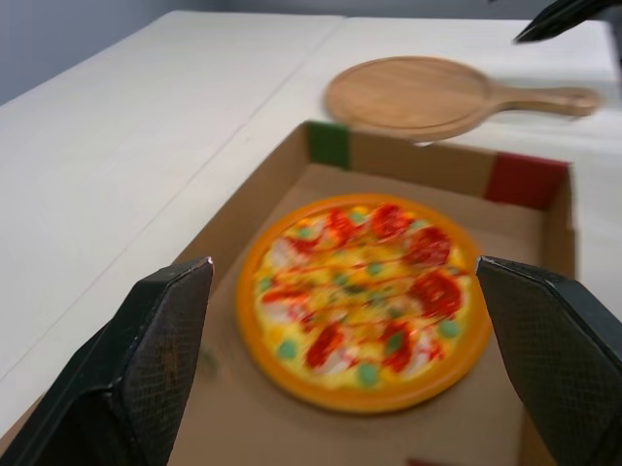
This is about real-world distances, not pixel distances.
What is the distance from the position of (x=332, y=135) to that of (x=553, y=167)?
0.178m

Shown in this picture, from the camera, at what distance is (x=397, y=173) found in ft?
1.121

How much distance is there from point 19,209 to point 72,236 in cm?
9.2

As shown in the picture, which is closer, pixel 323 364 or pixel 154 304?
pixel 154 304

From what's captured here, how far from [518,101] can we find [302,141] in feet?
0.796

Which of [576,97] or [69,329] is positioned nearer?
[69,329]

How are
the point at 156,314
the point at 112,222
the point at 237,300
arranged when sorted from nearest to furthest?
the point at 156,314 < the point at 237,300 < the point at 112,222

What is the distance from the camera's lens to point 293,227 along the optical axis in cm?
29.7

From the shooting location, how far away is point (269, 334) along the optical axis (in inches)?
9.27

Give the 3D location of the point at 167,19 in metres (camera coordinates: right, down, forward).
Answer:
(-0.312, -0.454, 0.794)

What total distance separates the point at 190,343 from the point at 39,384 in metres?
0.240

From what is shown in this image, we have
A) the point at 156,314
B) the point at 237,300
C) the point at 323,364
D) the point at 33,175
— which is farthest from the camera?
the point at 33,175

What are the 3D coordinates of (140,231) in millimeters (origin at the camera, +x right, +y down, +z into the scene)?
(-158, -2, 343)

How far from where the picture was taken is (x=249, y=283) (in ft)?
0.874

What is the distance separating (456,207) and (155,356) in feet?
0.964

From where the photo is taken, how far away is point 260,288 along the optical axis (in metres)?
0.261

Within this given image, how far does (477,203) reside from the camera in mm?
318

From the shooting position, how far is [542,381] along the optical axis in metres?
0.074

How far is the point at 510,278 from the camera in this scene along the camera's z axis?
0.278 ft

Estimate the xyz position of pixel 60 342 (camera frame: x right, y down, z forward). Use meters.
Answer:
(-0.183, 0.078, 0.270)

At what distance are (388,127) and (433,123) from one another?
4.8cm

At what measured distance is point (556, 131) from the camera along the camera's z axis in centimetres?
37.8
